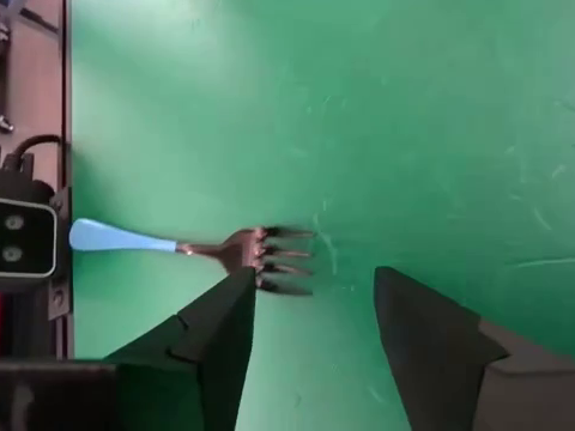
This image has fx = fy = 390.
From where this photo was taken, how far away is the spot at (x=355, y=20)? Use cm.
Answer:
13.6
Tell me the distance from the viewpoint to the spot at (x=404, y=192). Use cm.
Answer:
11.8
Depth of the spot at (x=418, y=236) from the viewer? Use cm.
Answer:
11.3
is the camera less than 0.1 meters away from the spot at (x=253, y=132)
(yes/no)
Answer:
no
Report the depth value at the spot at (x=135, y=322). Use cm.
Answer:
18.4
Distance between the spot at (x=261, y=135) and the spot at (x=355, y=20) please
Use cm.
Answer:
5.3
